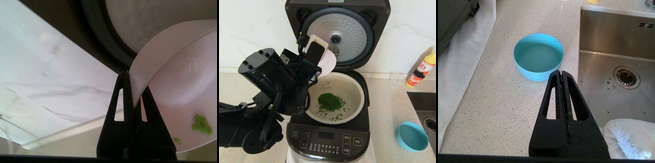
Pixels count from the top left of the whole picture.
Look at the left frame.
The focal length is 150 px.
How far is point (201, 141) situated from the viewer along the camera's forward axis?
0.15 m

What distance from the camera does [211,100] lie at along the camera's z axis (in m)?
0.16

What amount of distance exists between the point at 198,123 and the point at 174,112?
2.7 centimetres

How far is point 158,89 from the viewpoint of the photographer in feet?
0.54

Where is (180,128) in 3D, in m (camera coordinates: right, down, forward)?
(0.081, 0.052, 0.160)

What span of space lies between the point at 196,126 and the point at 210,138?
16 mm

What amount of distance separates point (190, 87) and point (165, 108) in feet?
0.12

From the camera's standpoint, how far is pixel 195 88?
162 mm

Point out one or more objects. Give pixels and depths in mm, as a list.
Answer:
- pink bowl (195,75): 156 mm

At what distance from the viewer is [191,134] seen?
15.4 cm

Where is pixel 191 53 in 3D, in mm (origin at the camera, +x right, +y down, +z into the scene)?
(83, -28, 143)

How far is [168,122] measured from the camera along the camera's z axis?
16.4 cm

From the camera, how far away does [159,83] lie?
0.16m

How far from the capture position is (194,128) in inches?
6.18

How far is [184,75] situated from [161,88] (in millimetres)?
28
